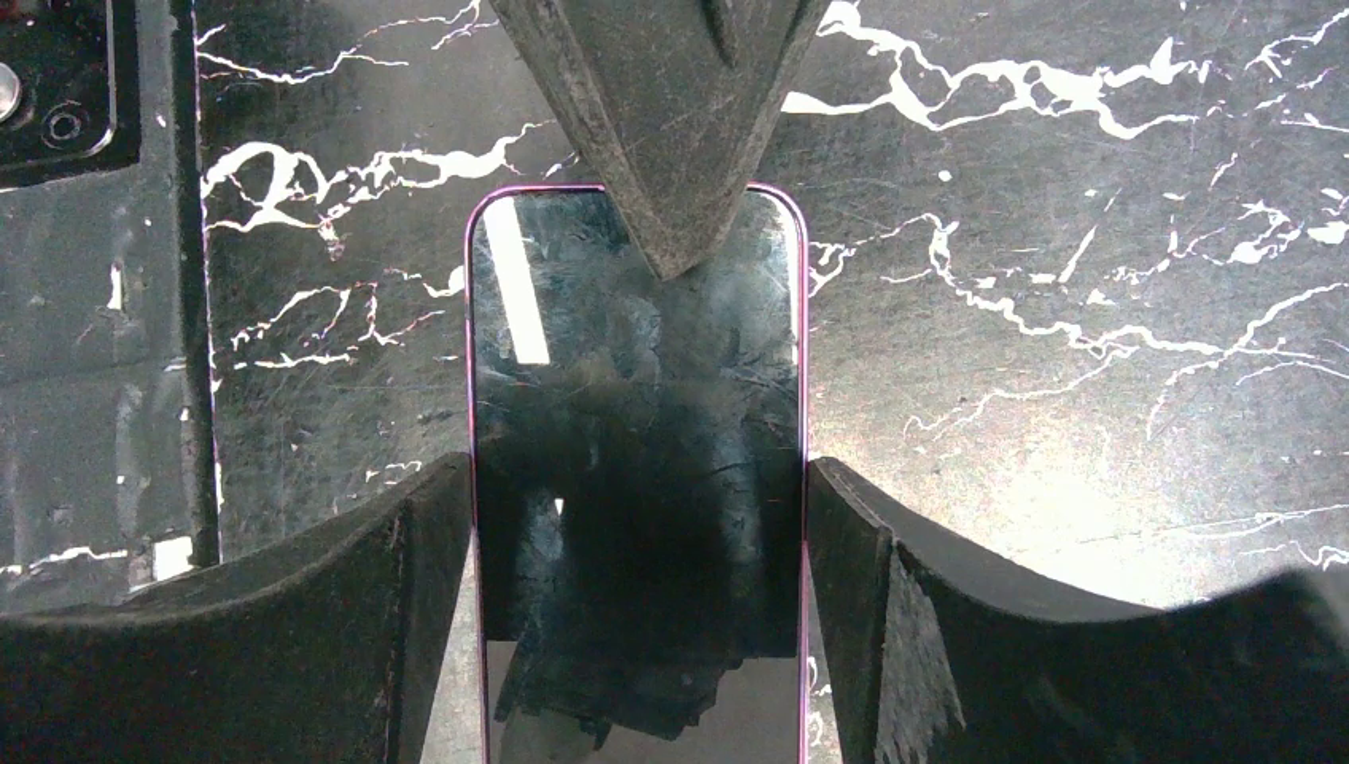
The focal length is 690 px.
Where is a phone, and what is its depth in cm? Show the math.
Location: (638, 370)
Edge pixels: (474, 474), (802, 474)
Size in pixels = 802 - 474 = 328 px
Real size ≈ 6.7 cm
Distance = focal length * real size / size in pixels = 690 * 6.7 / 328 = 14.1 cm
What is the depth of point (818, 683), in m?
0.17
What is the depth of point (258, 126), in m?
0.20
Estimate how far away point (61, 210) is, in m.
0.20
